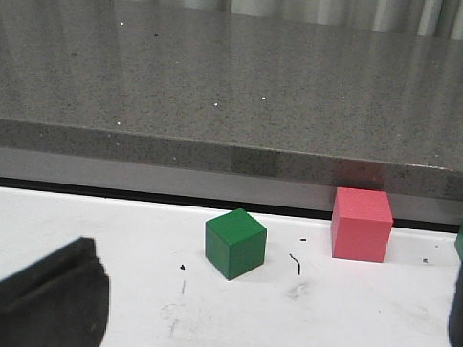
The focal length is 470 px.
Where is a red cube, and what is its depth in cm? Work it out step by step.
Pixel: (362, 223)
Endpoints: (358, 259), (365, 190)
Size in pixels = sqrt((365 - 358)^2 + (259 - 190)^2) = 69 px
Actual size: about 7.9 cm
Depth = focal length * actual size / size in pixels = 470 * 7.9 / 69 = 53.8 cm
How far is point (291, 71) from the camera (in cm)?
78.6
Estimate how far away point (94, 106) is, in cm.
59.9
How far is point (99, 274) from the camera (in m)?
0.092
